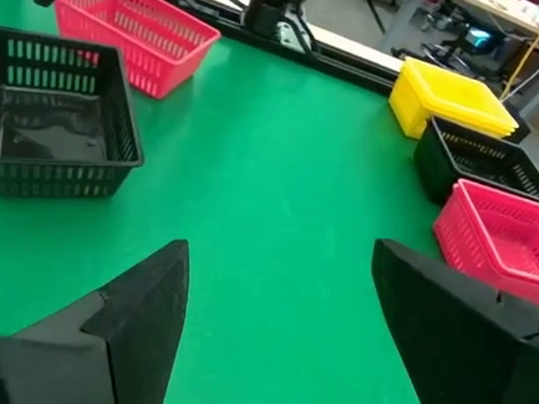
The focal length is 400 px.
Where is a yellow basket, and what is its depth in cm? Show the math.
Position in the image: (416, 98)
Edges: (393, 91), (512, 131)
Apparent size = sqrt((512 - 393)^2 + (131 - 91)^2) = 126 px
Real size ≈ 16.4 cm
Depth = focal length * real size / apparent size = 400 * 16.4 / 126 = 52.1 cm
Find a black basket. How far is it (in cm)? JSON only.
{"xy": [50, 146], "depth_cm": 32.2}
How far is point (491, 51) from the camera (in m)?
3.395
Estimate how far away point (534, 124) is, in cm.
317.6
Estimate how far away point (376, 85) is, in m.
0.622
